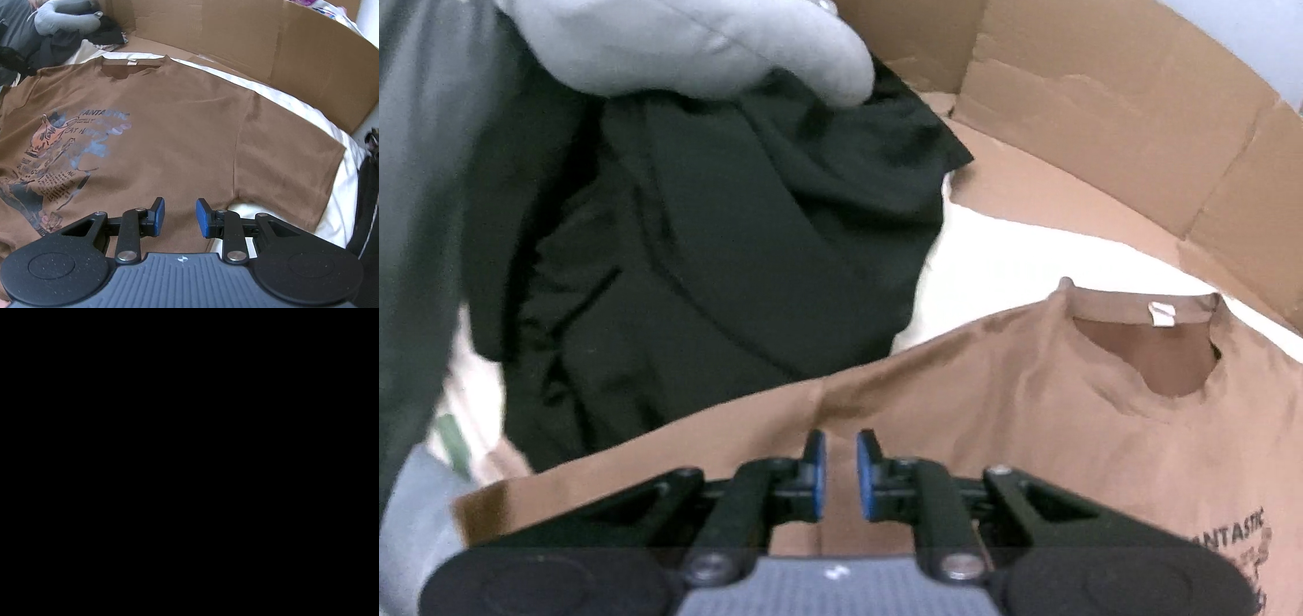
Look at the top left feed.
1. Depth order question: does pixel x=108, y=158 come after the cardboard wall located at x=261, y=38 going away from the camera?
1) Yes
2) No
2
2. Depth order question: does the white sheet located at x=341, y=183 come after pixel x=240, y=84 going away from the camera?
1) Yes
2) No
2
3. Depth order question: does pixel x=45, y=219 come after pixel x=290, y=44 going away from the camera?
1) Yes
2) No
2
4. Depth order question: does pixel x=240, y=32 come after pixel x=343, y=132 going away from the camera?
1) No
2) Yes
2
